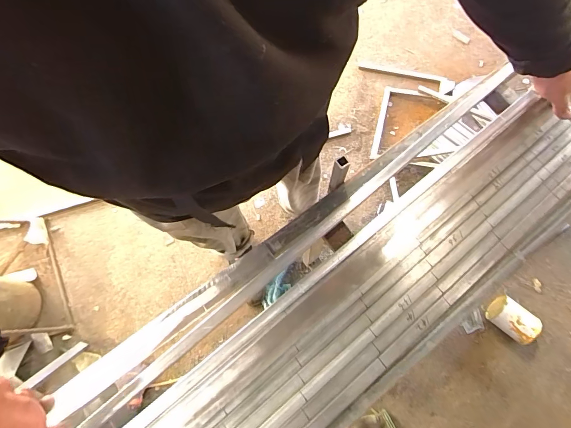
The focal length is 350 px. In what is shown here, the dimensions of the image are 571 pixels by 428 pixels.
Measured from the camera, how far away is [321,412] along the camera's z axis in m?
0.524

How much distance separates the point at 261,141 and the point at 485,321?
117.1 cm

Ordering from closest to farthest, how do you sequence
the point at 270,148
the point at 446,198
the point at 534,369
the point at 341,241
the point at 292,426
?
the point at 270,148 < the point at 292,426 < the point at 446,198 < the point at 341,241 < the point at 534,369

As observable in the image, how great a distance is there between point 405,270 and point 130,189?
0.432 m

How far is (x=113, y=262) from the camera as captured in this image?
1304mm

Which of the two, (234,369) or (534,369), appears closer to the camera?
(234,369)

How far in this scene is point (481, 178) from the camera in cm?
58.3

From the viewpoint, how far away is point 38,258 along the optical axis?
1.300 metres

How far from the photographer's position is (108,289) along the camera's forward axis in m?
1.299

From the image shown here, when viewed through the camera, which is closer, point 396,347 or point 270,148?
point 270,148

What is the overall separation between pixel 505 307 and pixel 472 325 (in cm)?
12.3

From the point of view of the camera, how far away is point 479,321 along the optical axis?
114.2 cm

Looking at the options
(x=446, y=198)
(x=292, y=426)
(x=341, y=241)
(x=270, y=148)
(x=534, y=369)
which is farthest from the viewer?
(x=534, y=369)

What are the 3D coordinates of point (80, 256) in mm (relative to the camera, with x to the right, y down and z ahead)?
(-724, 145, 1326)

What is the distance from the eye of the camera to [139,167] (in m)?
0.277

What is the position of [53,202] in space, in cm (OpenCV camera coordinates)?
(-85.0, -4.8, 136.6)

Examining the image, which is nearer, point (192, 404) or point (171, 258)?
point (192, 404)

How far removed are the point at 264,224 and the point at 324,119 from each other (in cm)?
95.3

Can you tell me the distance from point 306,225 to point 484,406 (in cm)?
101.2

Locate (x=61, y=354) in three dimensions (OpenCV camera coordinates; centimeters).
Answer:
(-71.4, 44.8, 122.7)

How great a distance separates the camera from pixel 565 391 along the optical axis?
1092 millimetres

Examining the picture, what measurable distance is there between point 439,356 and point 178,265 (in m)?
0.951

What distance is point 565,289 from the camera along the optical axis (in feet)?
3.707
